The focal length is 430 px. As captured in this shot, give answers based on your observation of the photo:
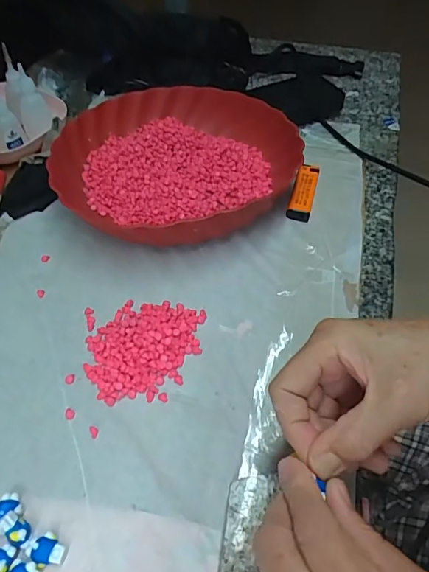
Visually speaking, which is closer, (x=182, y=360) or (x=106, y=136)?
(x=182, y=360)

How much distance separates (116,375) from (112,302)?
0.073 meters

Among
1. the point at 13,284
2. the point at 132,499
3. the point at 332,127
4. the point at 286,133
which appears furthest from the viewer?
the point at 332,127

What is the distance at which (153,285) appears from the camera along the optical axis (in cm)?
37.3

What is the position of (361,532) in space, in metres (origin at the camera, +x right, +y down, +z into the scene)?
(0.065, 0.109, 0.190)

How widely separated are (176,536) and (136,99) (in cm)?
44.8

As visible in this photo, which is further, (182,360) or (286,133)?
(286,133)

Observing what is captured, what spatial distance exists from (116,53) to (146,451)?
554mm

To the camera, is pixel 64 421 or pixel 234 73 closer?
pixel 64 421

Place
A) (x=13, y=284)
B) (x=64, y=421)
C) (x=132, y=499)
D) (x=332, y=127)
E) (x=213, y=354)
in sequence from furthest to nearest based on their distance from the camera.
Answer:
(x=332, y=127), (x=13, y=284), (x=213, y=354), (x=64, y=421), (x=132, y=499)

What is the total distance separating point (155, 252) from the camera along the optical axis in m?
0.395

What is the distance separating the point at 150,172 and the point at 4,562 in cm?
36.3

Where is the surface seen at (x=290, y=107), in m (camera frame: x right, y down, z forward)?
(0.099, -0.234, 0.563)

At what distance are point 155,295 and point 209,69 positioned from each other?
383mm

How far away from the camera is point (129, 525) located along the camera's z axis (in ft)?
0.846

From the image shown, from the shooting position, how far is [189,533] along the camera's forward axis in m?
0.256

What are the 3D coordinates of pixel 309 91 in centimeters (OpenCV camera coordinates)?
(12.7, -25.9, 57.3)

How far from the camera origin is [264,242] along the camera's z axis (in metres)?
0.406

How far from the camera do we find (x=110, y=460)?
284mm

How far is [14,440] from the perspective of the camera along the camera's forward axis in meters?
0.292

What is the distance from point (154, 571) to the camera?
243mm

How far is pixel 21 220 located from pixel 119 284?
0.484 feet

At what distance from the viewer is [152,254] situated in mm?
394
